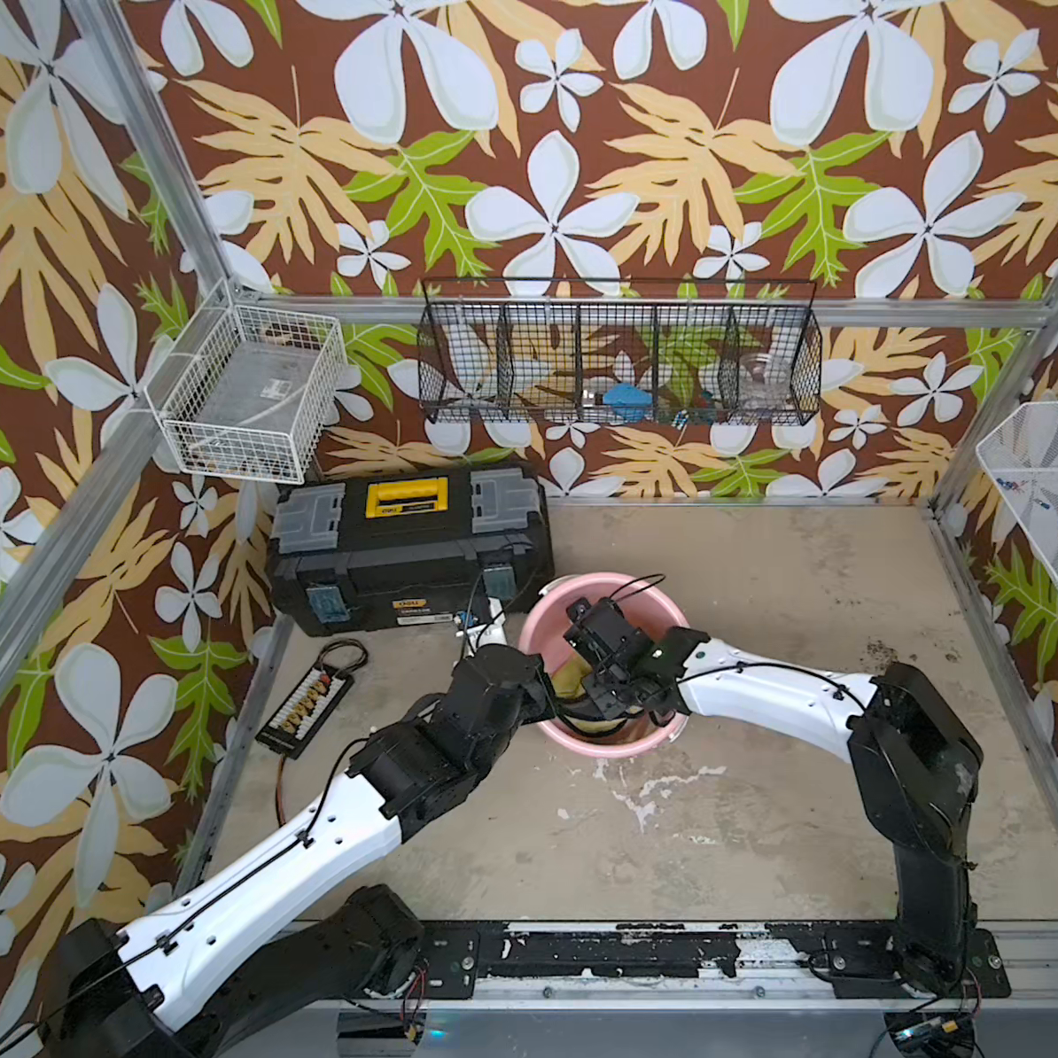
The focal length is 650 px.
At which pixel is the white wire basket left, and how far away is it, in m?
(249, 392), 0.878 m
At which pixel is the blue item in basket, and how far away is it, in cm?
(627, 400), 96.2 cm
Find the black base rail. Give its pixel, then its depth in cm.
(864, 958), 76.0 cm
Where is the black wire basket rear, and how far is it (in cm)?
(524, 349), 99.2 cm
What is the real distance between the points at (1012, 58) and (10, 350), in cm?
108.4
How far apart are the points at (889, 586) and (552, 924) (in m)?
0.766
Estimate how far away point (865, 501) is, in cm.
128.7
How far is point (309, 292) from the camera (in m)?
0.948
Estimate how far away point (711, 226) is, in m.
0.873
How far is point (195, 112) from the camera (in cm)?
77.4
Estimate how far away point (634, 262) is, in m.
0.909
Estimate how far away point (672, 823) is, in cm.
86.1
